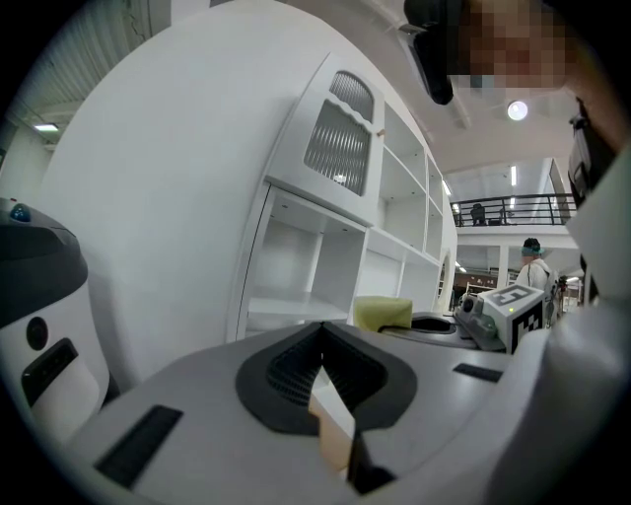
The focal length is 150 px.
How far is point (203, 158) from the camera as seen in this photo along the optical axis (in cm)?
38.7

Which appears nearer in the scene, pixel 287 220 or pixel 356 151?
pixel 356 151

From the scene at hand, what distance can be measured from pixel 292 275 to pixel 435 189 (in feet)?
3.529

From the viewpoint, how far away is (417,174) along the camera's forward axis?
681 millimetres

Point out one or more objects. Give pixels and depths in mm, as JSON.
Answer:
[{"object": "cloth", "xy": [382, 313], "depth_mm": 149}]

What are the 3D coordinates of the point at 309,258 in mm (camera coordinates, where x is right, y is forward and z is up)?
(-37, 597, -32)

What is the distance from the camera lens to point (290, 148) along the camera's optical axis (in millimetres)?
264

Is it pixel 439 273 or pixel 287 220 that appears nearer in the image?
pixel 287 220

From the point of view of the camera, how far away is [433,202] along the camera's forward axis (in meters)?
0.677

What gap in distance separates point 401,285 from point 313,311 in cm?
84.5

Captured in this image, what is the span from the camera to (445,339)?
10.8cm

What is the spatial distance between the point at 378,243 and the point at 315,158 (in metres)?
0.408

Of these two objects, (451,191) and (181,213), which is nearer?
(181,213)

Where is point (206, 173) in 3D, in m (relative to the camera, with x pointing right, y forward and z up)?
(-0.377, 0.399, 0.264)

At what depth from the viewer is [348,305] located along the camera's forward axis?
1.273 feet

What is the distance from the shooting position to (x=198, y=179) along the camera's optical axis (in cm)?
38.8

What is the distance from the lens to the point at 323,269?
1.748 feet

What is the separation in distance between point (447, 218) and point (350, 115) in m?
2.062
